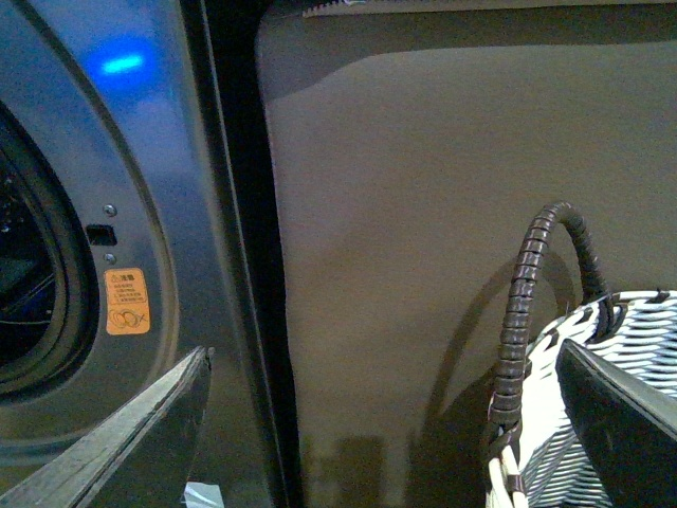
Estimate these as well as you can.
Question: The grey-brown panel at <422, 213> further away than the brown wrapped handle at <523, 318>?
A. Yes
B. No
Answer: A. Yes

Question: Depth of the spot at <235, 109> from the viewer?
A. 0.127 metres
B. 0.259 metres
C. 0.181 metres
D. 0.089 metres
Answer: B. 0.259 metres

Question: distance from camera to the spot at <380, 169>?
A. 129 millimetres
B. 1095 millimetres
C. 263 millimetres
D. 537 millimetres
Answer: C. 263 millimetres

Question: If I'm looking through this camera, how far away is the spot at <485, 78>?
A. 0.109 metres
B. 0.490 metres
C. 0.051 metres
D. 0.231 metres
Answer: D. 0.231 metres

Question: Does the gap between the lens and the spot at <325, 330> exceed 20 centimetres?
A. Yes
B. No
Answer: A. Yes

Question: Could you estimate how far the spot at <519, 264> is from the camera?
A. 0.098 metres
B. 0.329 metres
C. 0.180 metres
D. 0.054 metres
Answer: C. 0.180 metres

